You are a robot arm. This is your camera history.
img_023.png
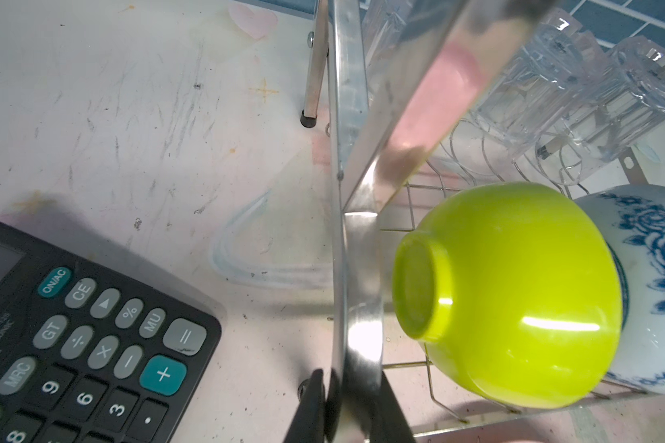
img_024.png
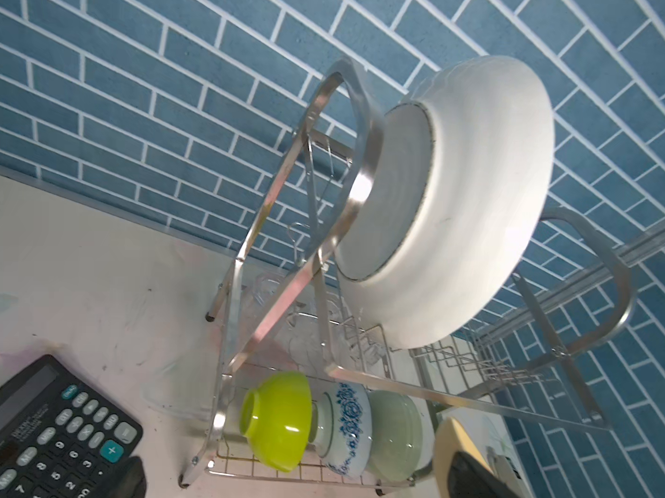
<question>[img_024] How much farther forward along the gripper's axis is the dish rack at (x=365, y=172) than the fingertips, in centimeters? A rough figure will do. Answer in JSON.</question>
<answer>{"value_cm": 13}</answer>
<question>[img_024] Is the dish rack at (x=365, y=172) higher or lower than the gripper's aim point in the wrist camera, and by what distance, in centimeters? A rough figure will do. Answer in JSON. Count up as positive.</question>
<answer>{"up_cm": 6}</answer>
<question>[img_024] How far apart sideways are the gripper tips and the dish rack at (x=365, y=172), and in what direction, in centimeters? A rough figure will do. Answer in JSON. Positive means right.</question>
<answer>{"right_cm": 4}</answer>
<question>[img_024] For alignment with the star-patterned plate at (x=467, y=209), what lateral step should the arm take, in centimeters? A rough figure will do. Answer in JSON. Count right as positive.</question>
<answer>{"right_cm": 10}</answer>
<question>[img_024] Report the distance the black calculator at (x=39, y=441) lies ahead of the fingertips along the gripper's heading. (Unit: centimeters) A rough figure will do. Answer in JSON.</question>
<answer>{"value_cm": 17}</answer>
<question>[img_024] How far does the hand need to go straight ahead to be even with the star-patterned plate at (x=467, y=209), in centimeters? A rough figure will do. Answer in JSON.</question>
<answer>{"value_cm": 11}</answer>
